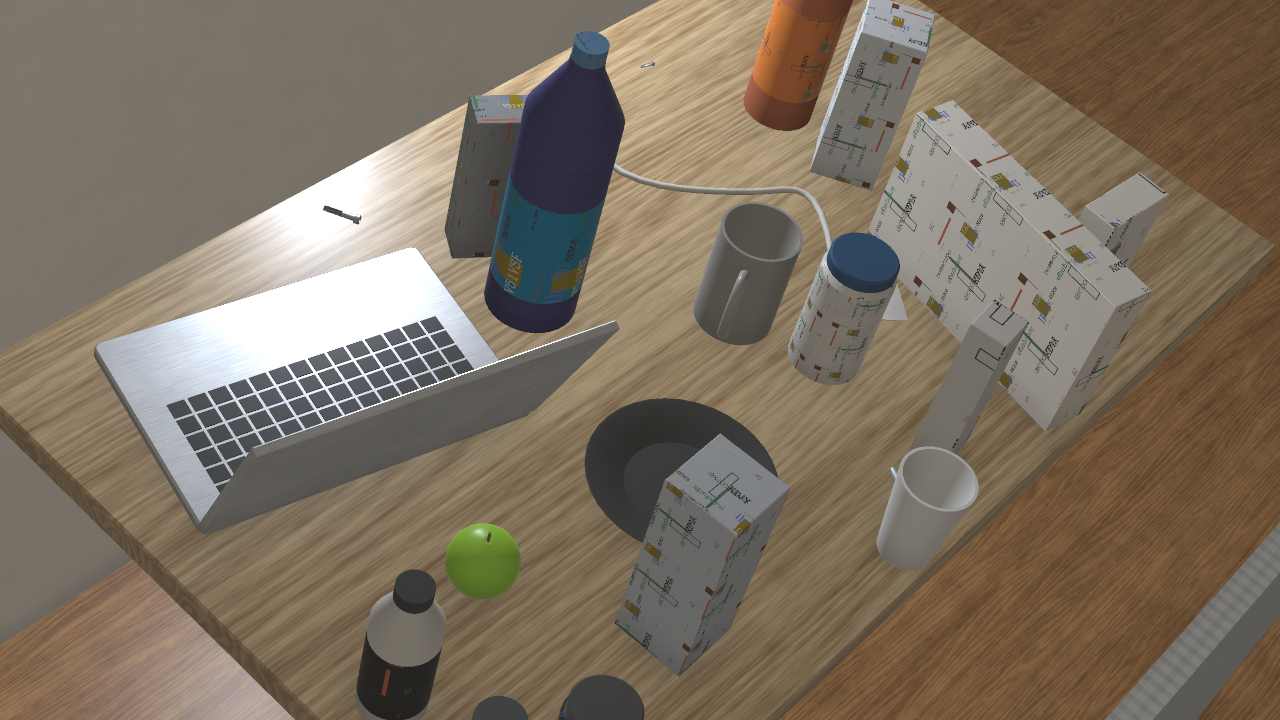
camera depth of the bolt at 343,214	1.8 meters.
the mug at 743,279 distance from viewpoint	1.7 meters.
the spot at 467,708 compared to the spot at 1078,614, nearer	The spot at 467,708.
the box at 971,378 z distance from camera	1.7 meters.
